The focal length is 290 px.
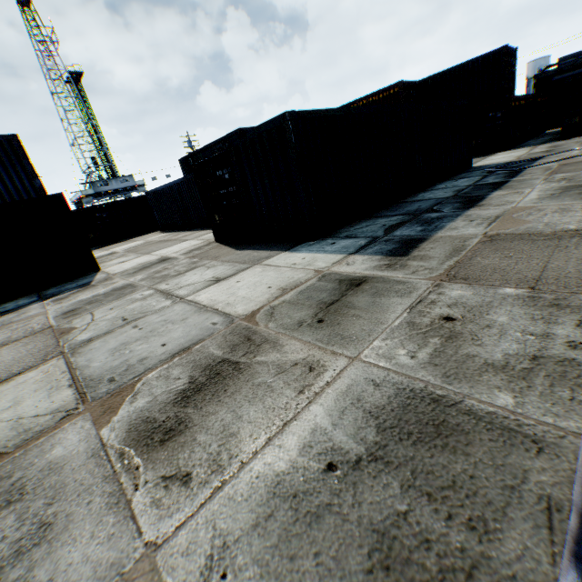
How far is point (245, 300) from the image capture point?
4.81 metres

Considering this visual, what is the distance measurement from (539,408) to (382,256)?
3641mm

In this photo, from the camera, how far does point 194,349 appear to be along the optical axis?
365cm

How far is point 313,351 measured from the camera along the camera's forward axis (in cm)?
302

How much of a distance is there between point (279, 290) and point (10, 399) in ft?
12.3

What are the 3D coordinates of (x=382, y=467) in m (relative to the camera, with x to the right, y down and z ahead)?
(0.55, 1.06, 1.74)

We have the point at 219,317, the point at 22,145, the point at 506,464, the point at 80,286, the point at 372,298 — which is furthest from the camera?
the point at 22,145

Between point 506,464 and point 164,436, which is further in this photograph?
point 164,436

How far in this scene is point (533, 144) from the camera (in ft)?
59.8

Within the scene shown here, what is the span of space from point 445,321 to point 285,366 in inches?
66.6

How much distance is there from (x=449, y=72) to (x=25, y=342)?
27.9m

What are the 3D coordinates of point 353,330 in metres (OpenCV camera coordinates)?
(0.69, 0.44, 3.21)

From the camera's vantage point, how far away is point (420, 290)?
12.2ft

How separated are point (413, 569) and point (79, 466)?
245 cm

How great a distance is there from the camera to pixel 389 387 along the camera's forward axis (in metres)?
2.31

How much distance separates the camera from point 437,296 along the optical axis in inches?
137

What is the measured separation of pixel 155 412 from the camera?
2.70m

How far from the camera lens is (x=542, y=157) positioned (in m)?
11.9

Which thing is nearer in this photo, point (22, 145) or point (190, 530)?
point (190, 530)

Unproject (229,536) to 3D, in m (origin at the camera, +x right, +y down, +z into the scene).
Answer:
(-0.34, 1.34, 1.59)

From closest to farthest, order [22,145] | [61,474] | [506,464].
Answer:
[506,464]
[61,474]
[22,145]

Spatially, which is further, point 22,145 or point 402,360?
point 22,145

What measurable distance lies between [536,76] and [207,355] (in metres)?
66.7
